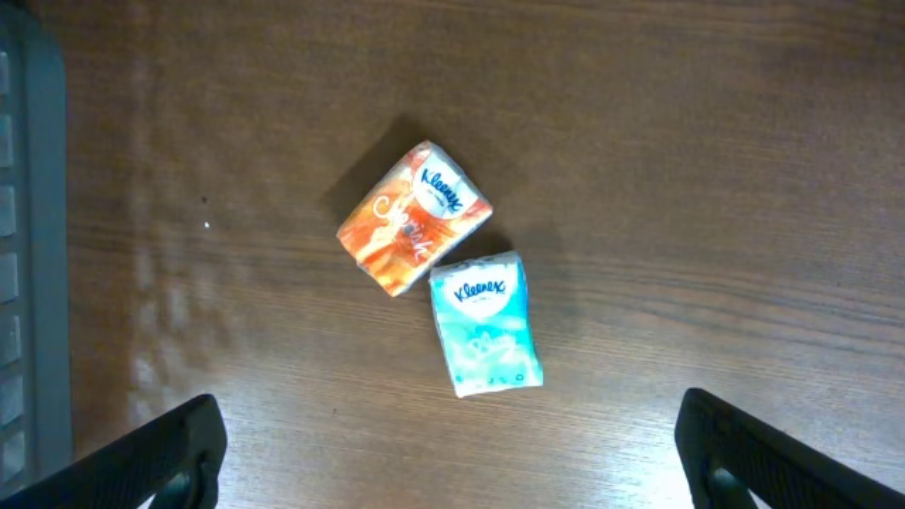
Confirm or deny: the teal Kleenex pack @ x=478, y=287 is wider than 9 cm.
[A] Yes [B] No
B
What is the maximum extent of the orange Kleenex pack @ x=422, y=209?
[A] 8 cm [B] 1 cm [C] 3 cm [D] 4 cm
A
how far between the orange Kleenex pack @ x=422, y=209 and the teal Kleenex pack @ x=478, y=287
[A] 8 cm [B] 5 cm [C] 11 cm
B
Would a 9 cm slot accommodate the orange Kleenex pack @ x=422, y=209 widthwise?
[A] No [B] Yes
B
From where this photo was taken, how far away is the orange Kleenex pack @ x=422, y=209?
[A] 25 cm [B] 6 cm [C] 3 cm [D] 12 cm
A
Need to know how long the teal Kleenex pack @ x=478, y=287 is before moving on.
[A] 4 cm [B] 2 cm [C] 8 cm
C
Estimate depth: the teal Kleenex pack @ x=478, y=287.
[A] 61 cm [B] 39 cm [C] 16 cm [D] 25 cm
D
